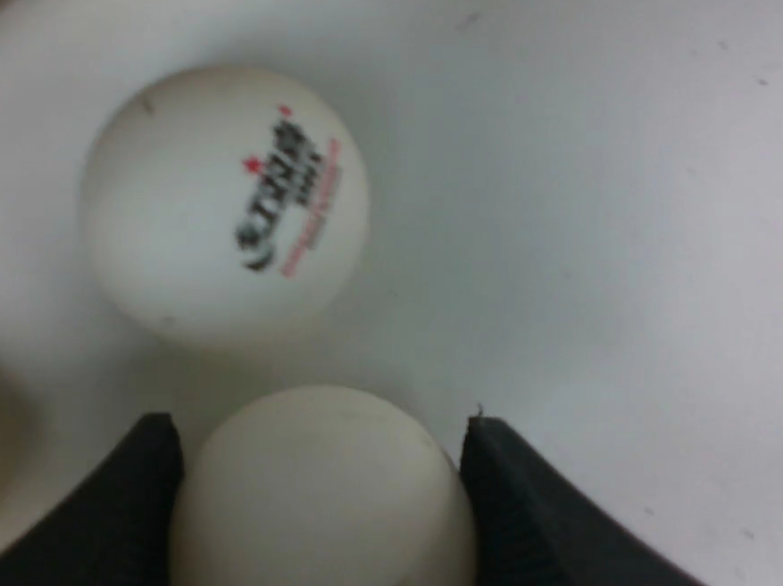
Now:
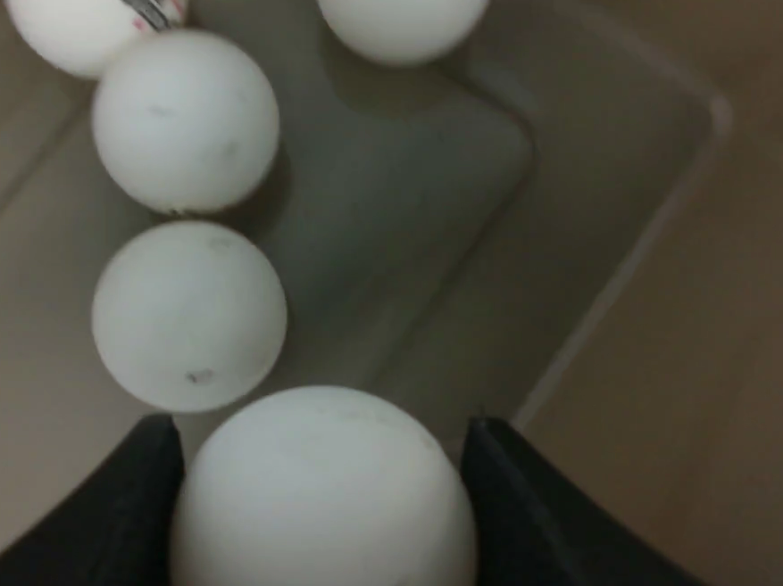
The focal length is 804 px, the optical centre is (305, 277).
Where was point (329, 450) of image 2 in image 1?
moved
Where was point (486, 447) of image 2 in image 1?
on the gripper
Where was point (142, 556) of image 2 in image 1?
on the gripper
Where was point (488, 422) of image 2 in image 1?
on the gripper
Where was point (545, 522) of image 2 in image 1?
on the gripper
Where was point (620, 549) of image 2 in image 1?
on the gripper
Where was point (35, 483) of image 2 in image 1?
out of view
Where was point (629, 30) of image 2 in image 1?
out of view
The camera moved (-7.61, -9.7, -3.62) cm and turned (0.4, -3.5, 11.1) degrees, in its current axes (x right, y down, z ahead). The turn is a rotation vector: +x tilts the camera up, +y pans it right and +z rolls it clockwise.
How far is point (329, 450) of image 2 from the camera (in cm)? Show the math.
Match in image 1: it moved, so can't triangulate
Depth ≈ 9.7 cm
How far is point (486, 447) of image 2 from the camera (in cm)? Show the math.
Match in image 1: it moves with the camera, so can't triangulate
Depth ≈ 10.4 cm
